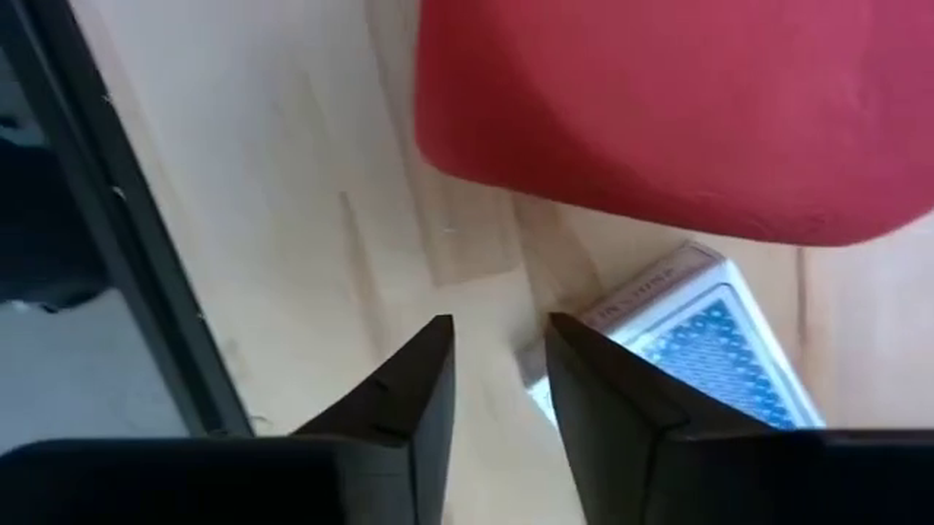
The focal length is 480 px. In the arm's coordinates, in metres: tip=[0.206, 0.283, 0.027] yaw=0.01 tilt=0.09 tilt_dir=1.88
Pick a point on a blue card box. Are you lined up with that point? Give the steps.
Blue card box: at (701, 343)
Spot straight below the gripper: (503, 288)
Gap right in the image ≈ 0.053 m
Gap up in the image ≈ -0.010 m
Image right, in the arm's axes = (cos(yaw), sin(yaw)) = (cos(0.01), sin(0.01)) = (1.000, 0.010)
Image up, in the arm's axes = (-sin(yaw), cos(yaw)) = (-0.010, 1.000)
Move = gap right × image right + gap up × image up = 0.053 × (1.000, 0.010) + (-0.010) × (-0.010, 1.000) = (0.053, -0.009) m
Goal = tip + move = (0.206, 0.283) + (0.053, -0.009) = (0.259, 0.274) m
Length of the move = √(0.053² + (-0.009)²) = 0.054 m
Lined up (within 0.02 m)? 0.054 ≥ 0.02, so no
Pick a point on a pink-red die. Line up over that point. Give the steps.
Pink-red die: at (672, 101)
Spot straight below the gripper: (503, 288)
Gap right in the image ≈ 0.013 m
Gap up in the image ≈ 0.050 m
Image right, in the arm's axes = (cos(yaw), sin(yaw)) = (cos(0.01), sin(0.01)) = (1.000, 0.010)
Image up, in the arm's axes = (-sin(yaw), cos(yaw)) = (-0.010, 1.000)
Move = gap right × image right + gap up × image up = 0.013 × (1.000, 0.010) + 0.050 × (-0.010, 1.000) = (0.012, 0.050) m
Goal = tip + move = (0.206, 0.283) + (0.012, 0.050) = (0.218, 0.333) m
Length of the move = √(0.012² + 0.050²) = 0.051 m
Lined up before moving (within 0.02 m)? 0.051 ≥ 0.02, so no
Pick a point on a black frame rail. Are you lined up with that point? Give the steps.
Black frame rail: at (132, 219)
Spot straight below the gripper: (503, 288)
Gap right in the image ≈ -0.108 m
Gap up in the image ≈ 0.022 m
Image right, in the arm's axes = (cos(yaw), sin(yaw)) = (cos(0.01), sin(0.01)) = (1.000, 0.010)
Image up, in the arm's axes = (-sin(yaw), cos(yaw)) = (-0.010, 1.000)
Move = gap right × image right + gap up × image up = -0.108 × (1.000, 0.010) + 0.022 × (-0.010, 1.000) = (-0.108, 0.021) m
Goal = tip + move = (0.206, 0.283) + (-0.108, 0.021) = (0.098, 0.304) m
Length of the move = √((-0.108)² + 0.021²) = 0.110 m
Lined up (within 0.02 m)? 0.110 ≥ 0.02, so no
